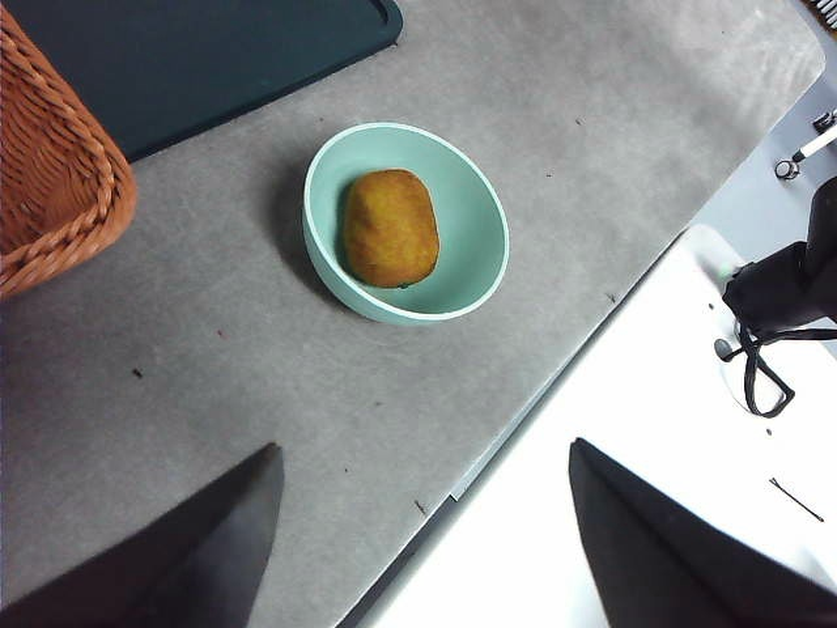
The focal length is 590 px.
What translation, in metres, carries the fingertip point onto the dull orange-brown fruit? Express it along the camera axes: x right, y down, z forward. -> (-0.022, -0.078, 0.201)
